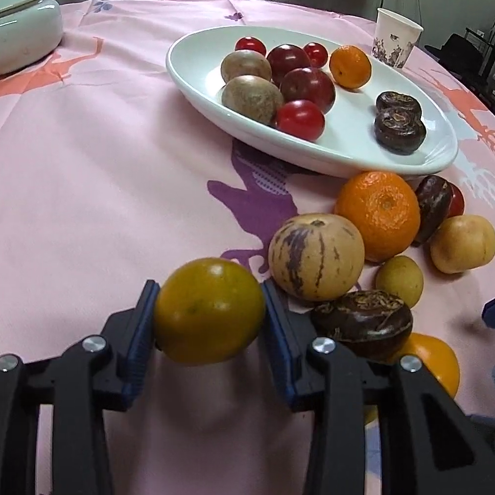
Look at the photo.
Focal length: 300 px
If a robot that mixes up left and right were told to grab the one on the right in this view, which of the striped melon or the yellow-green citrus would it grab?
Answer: The yellow-green citrus.
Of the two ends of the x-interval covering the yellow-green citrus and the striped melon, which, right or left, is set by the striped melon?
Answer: Right.
